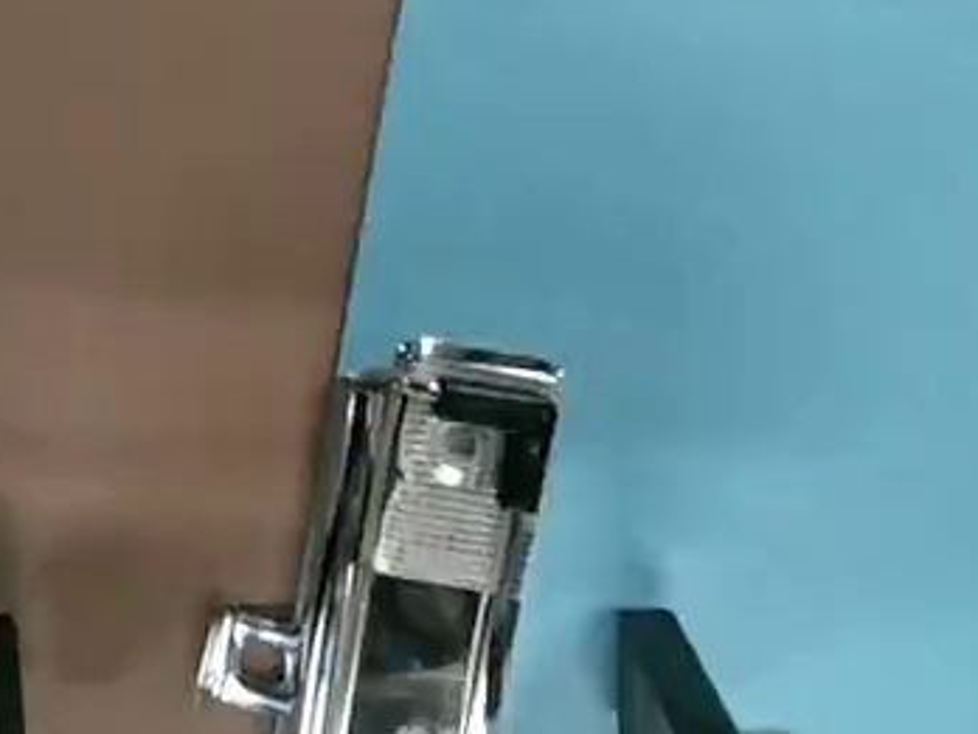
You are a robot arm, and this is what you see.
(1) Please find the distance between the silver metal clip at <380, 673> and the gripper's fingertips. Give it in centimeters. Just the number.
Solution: 1.3
